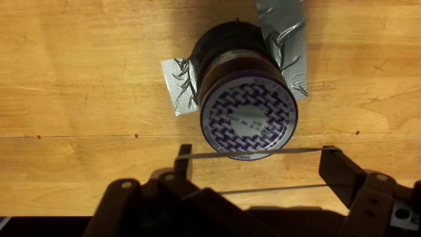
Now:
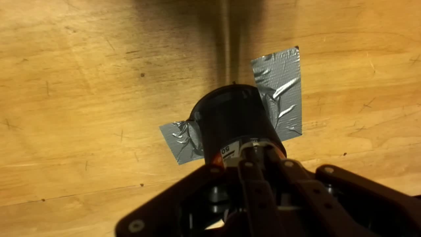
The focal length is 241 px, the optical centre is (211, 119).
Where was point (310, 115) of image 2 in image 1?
[317, 72]
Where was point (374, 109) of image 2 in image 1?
[387, 74]
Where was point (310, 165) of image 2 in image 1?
[318, 142]
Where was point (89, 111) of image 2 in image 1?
[98, 33]
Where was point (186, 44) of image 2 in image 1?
out of view
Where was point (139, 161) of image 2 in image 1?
[137, 103]
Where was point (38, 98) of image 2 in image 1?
[56, 12]
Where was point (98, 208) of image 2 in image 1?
[89, 159]
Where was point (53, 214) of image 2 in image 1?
[44, 158]
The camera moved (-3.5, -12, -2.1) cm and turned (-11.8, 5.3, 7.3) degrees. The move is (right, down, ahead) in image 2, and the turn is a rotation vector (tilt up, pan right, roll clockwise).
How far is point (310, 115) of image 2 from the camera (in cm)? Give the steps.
In image 1: (317, 72)
Lens distortion: small
Without the rotation = (317, 72) rotated by (11.8, -5.3, -7.3) degrees = (287, 8)
Shift in y = 8 - 115 = -107 px
Pixels from centre = 8 - 119 = -111 px
Depth = (focal length * move down - pixels from centre * move ahead) / shift = (241 * (-12) - (-111) * (-2.1)) / (-107) = (-2892 - 233.1) / (-107) = -3125.1 / (-107) = 29.2 cm
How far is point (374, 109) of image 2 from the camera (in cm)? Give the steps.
In image 1: (387, 74)
Lens distortion: small
Without the rotation = (387, 74) rotated by (11.8, -5.3, -7.3) degrees = (355, 3)
Shift in y = 3 - 109 = -106 px
Pixels from centre = 3 - 119 = -116 px
Depth = (focal length * move down - pixels from centre * move ahead) / shift = (241 * (-12) - (-116) * (-2.1)) / (-106) = (-2892 - 243.6) / (-106) = -3135.6 / (-106) = 29.6 cm
